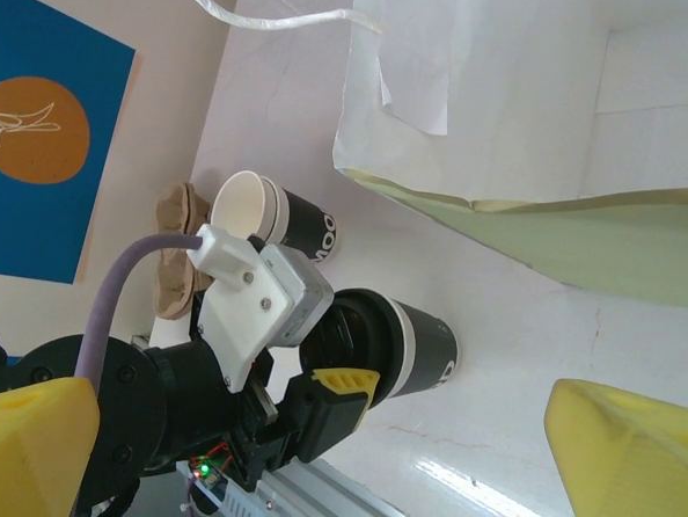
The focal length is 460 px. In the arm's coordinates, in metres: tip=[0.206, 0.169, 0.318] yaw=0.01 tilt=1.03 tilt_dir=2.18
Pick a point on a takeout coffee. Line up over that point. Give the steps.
Takeout coffee: at (416, 349)
Spot straight below the gripper: (629, 392)
Gap right in the picture ~ -0.111 m
Gap up in the picture ~ 0.030 m
Picture right, in the arm's axes = (cos(yaw), sin(yaw)) = (cos(0.01), sin(0.01)) = (1.000, 0.010)
Picture up, in the arm's axes = (-sin(yaw), cos(yaw)) = (-0.010, 1.000)
Move = gap right * picture right + gap up * picture up = -0.111 * (1.000, 0.010) + 0.030 * (-0.010, 1.000) = (-0.111, 0.029) m
New position = tip + move = (0.206, 0.169) + (-0.111, 0.029) = (0.095, 0.198) m
Distance to move = sqrt((-0.111)**2 + 0.029**2) = 0.115 m
Lined up before the move (within 0.02 m)? 0.115 >= 0.02, so no
